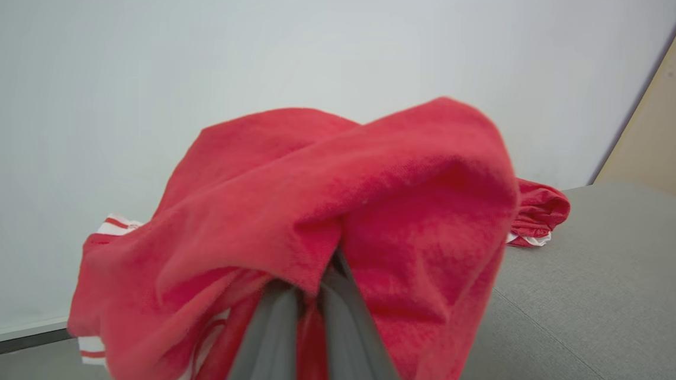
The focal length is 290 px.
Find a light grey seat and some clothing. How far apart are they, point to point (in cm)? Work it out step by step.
Light grey seat: at (575, 350), depth ≈ 38.8 cm
Clothing: at (543, 206), depth ≈ 51.5 cm
Gap across the image ≈ 21.1 cm
Depth gap = 51.5 − 38.8 = 12.7 cm
Straight-line distance = √(gap across the image² + depth gap²) = √(21.1² + 12.7²) = 24.6 cm
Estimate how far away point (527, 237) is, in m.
0.527
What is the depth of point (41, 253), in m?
0.560
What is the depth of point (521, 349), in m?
0.429
